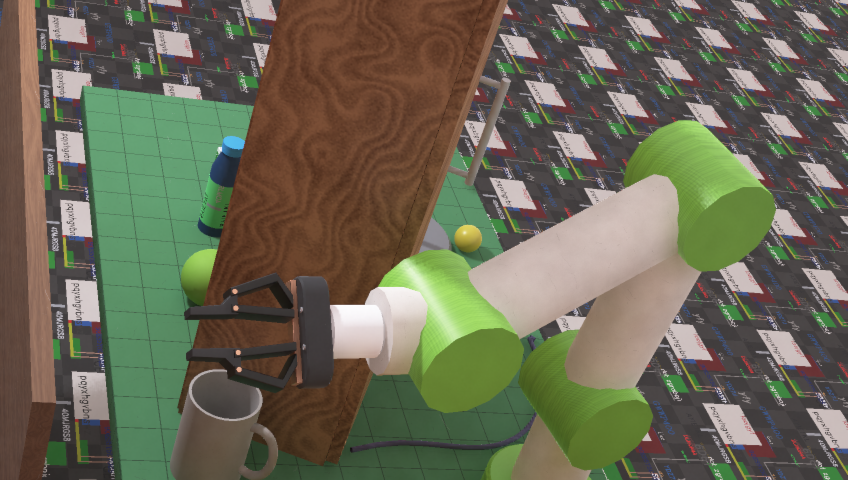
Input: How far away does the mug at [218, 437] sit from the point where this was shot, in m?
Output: ~1.47 m
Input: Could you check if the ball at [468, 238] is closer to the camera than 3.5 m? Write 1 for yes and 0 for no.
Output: 1
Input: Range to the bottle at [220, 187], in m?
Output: ~1.85 m
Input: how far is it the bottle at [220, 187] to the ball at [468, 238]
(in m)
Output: ~0.37 m
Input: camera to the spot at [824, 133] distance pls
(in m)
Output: ~4.47 m
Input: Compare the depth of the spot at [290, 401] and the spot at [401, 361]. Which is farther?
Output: the spot at [290, 401]
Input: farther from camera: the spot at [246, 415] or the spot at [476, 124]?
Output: the spot at [476, 124]
